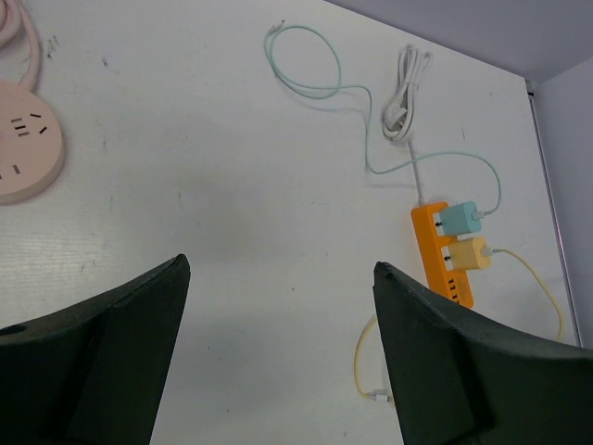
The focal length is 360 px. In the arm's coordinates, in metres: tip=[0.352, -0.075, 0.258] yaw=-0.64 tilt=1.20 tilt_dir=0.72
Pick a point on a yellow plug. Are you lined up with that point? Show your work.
Yellow plug: at (466, 255)
Spot straight below the gripper: (171, 299)
Offset right in the picture ≈ 0.369 m
Offset up in the picture ≈ 0.073 m
Picture right, in the arm's axes = (cos(yaw), sin(yaw)) = (cos(-0.64), sin(-0.64)) = (0.802, -0.597)
Picture up, in the arm's axes = (-sin(yaw), cos(yaw)) = (0.597, 0.802)
Move = offset right × picture right + offset up × picture up = 0.369 × (0.802, -0.597) + 0.073 × (0.597, 0.802) = (0.340, -0.162) m
New position = tip + move = (0.352, -0.075) + (0.340, -0.162) = (0.692, -0.237) m
Length of the move = √(0.340² + (-0.162)²) = 0.377 m
Lined up (within 0.02 m)? 0.377 ≥ 0.02, so no
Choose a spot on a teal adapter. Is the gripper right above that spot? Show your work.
Teal adapter: at (456, 218)
Spot straight below the gripper: (171, 299)
Offset right in the picture ≈ 0.356 m
Offset up in the picture ≈ 0.123 m
Picture right, in the arm's axes = (cos(yaw), sin(yaw)) = (cos(-0.64), sin(-0.64)) = (0.802, -0.597)
Picture up, in the arm's axes = (-sin(yaw), cos(yaw)) = (0.597, 0.802)
Move = offset right × picture right + offset up × picture up = 0.356 × (0.802, -0.597) + 0.123 × (0.597, 0.802) = (0.359, -0.114) m
New position = tip + move = (0.352, -0.075) + (0.359, -0.114) = (0.711, -0.189) m
Length of the move = √(0.359² + (-0.114)²) = 0.377 m
Lined up (within 0.02 m)? 0.377 ≥ 0.02, so no
